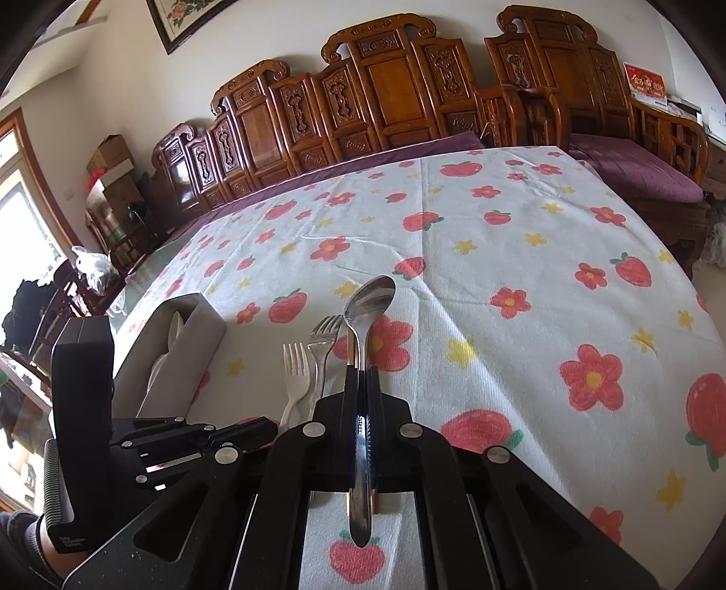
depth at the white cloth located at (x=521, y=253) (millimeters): 247
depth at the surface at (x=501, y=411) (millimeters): 157
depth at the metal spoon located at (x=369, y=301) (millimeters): 152
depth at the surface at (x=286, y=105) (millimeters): 1053
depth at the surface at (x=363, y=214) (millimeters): 413
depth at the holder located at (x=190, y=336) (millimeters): 262
